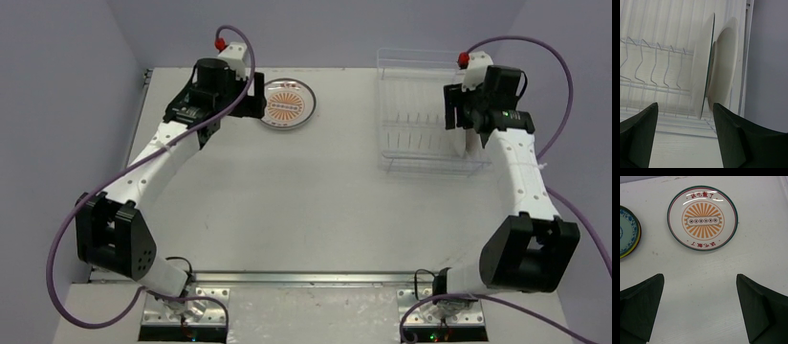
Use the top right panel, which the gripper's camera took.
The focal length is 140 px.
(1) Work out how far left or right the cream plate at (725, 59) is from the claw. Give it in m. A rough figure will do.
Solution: Right: 0.05 metres
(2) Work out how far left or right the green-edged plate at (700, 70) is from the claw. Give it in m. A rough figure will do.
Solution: Right: 0.02 metres
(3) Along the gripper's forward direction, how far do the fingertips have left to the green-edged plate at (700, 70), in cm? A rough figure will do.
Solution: 5 centimetres
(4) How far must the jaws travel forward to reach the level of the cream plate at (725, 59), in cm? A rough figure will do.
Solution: 6 centimetres
